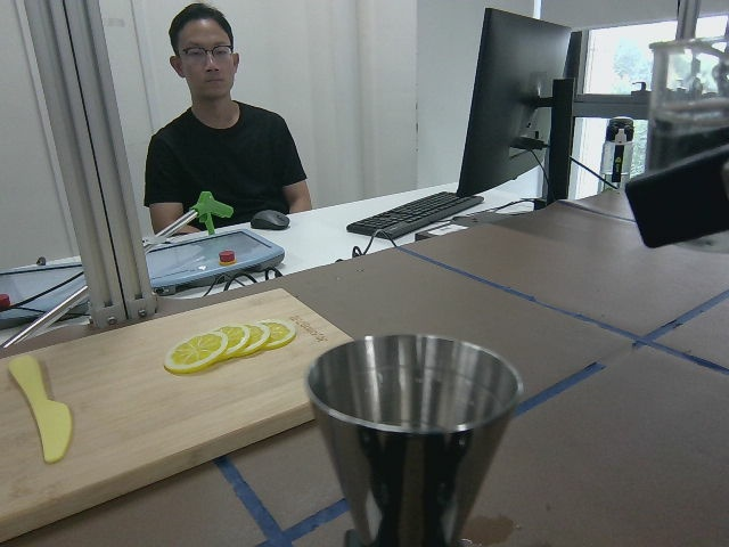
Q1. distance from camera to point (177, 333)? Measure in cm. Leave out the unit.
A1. 53.4

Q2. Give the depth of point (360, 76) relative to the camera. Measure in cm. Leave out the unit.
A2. 251.3

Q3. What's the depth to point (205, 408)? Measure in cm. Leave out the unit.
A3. 40.9

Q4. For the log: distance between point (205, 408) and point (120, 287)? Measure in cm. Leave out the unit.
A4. 23.9

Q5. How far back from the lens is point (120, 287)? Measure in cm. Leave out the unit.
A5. 57.8

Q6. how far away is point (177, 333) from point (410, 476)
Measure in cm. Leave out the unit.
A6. 47.3

